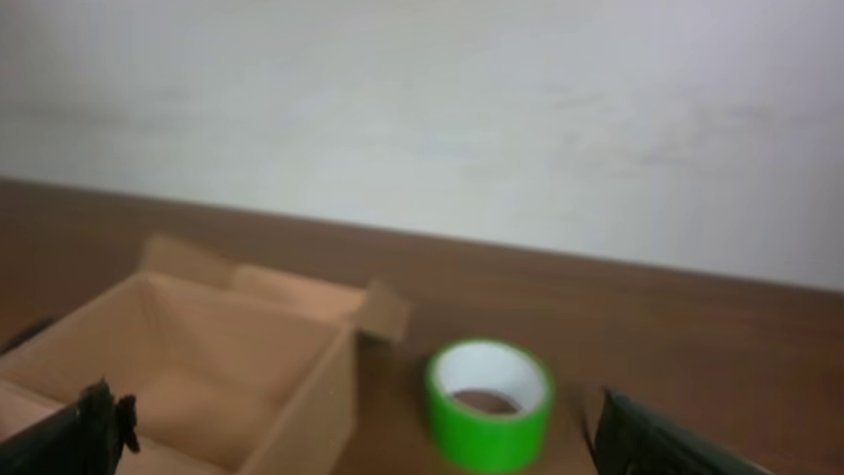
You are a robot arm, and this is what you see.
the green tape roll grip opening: 8.3 cm
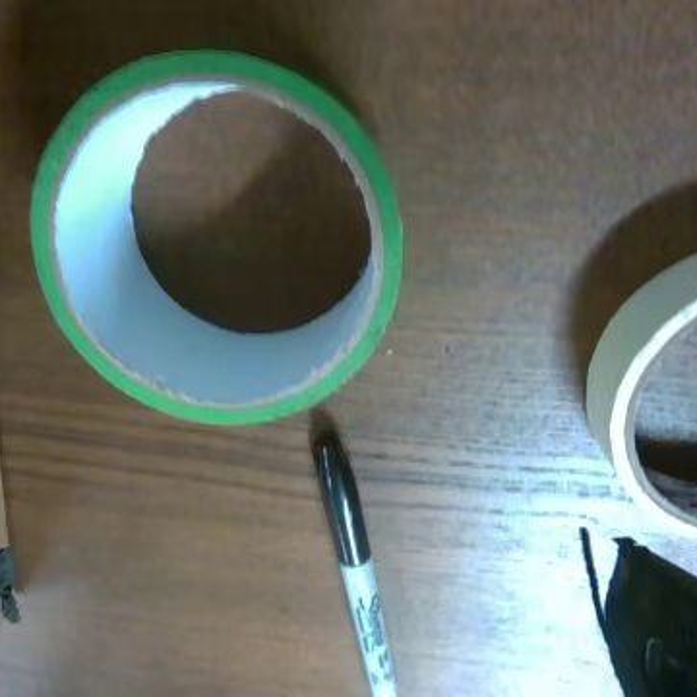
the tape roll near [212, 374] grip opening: 8.8 cm
